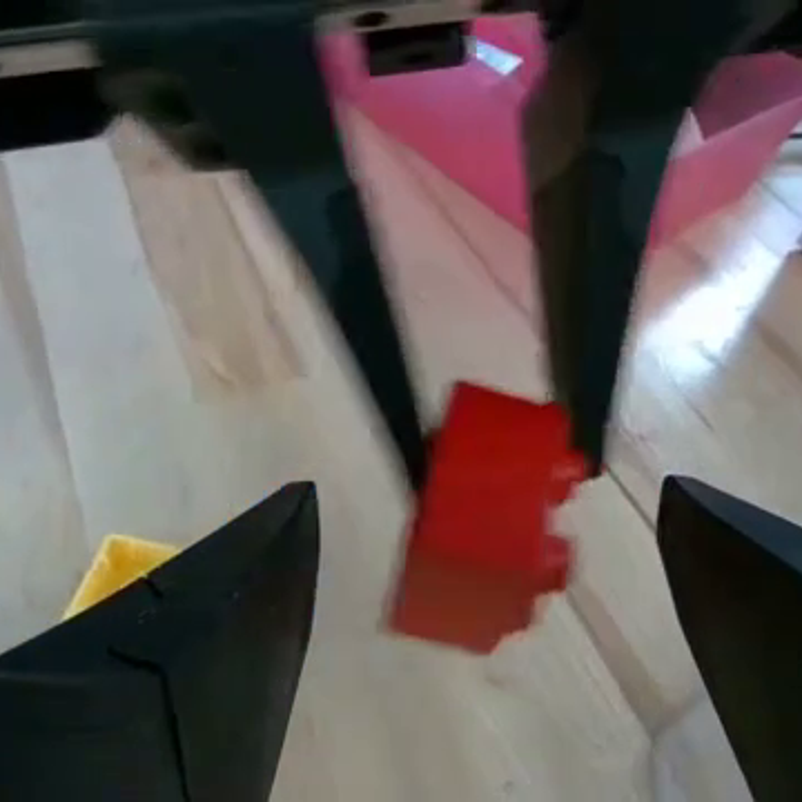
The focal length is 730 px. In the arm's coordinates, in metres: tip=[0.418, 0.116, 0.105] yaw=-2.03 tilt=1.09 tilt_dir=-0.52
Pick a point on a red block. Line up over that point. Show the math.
Red block: at (488, 558)
Where the gripper would land: (507, 523)
Offset right in the image ≈ -0.005 m
Offset up in the image ≈ -0.009 m
Image right, in the arm's axes = (cos(yaw), sin(yaw)) = (cos(-2.03), sin(-2.03)) = (-0.443, -0.896)
Image up, in the arm's axes = (-sin(yaw), cos(yaw)) = (0.896, -0.443)
Move = offset right × image right + offset up × image up = -0.005 × (-0.443, -0.896) + (-0.009) × (0.896, -0.443) = (-0.006, 0.008) m
Target = tip + move = (0.418, 0.116) + (-0.006, 0.008) = (0.412, 0.124) m
Distance to move = √((-0.006)² + 0.008²) = 0.010 m
Lined up already (within 0.02 m)? 0.010 < 0.02, so yes
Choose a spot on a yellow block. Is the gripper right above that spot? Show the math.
Yellow block: at (125, 558)
Where the gripper would land: (507, 523)
Offset right in the image ≈ -0.085 m
Offset up in the image ≈ 0.039 m (measured in the arm's xy plane; from this camera angle, the point appears below the landing spot)
Image right, in the arm's axes = (cos(yaw), sin(yaw)) = (cos(-2.03), sin(-2.03)) = (-0.443, -0.896)
Image up, in the arm's axes = (-sin(yaw), cos(yaw)) = (0.896, -0.443)
Move = offset right × image right + offset up × image up = -0.085 × (-0.443, -0.896) + 0.039 × (0.896, -0.443) = (0.073, 0.059) m
Target = tip + move = (0.418, 0.116) + (0.073, 0.059) = (0.491, 0.175) m
Distance to move = √(0.073² + 0.059²) = 0.094 m
Lined up (within 0.02 m)? 0.094 ≥ 0.02, so no
